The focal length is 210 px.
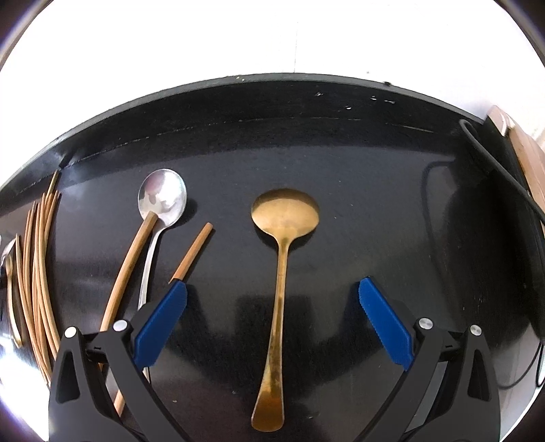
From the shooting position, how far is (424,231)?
0.132 m

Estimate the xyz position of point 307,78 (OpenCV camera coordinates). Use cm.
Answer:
(3.0, -12.4, 14.0)

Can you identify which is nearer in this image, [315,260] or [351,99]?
[315,260]

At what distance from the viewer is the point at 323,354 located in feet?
0.333

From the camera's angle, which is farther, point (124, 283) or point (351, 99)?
point (351, 99)

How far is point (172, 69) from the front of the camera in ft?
0.413

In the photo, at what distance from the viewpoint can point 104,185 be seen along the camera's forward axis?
151 mm

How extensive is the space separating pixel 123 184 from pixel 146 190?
5.0 cm

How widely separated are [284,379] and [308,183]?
13.0cm

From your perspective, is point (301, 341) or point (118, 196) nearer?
point (301, 341)

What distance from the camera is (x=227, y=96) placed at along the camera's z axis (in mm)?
148

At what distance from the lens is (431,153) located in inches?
6.53

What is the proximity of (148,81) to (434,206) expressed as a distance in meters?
0.274

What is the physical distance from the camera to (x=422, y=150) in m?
0.167

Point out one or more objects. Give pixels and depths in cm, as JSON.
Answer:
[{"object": "gold spoon", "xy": [281, 272], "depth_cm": 11.3}]

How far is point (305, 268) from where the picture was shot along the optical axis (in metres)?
0.123

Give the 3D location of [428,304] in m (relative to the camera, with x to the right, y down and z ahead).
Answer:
(0.112, 0.055, 0.110)

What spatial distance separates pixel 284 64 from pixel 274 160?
9.1 centimetres
